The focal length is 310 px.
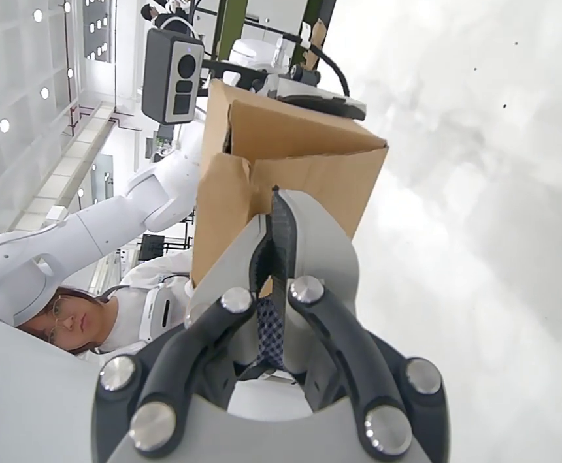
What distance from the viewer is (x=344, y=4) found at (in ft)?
1.686

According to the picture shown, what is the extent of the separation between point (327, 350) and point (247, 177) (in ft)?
0.279

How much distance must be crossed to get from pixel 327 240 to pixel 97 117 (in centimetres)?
712.1

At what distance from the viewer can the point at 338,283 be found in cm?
9.3

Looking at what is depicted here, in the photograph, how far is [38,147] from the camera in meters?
4.970

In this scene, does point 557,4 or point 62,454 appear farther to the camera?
point 62,454

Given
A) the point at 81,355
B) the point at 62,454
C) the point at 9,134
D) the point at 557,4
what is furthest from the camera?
the point at 9,134

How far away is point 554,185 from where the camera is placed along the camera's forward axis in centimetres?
21.8

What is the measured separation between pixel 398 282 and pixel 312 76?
0.269 meters

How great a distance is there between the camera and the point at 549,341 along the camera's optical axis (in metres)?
0.222

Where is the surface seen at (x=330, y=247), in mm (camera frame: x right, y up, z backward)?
(15, -5, -99)

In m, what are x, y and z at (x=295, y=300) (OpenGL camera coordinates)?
(0.003, -0.017, -0.081)

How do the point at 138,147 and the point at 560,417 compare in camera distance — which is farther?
the point at 138,147

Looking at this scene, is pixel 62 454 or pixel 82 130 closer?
pixel 62 454

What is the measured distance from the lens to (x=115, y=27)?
5.349 m

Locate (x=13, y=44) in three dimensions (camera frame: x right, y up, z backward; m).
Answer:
(-3.910, 2.708, -4.087)

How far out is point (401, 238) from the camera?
0.381 meters

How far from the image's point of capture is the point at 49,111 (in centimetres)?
521.3

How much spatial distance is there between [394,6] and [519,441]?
1.621 feet

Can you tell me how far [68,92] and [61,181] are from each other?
77.62 inches

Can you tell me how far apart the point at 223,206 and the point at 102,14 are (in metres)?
7.258

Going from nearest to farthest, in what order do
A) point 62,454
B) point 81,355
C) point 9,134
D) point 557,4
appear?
1. point 557,4
2. point 62,454
3. point 81,355
4. point 9,134

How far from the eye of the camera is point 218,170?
141 mm
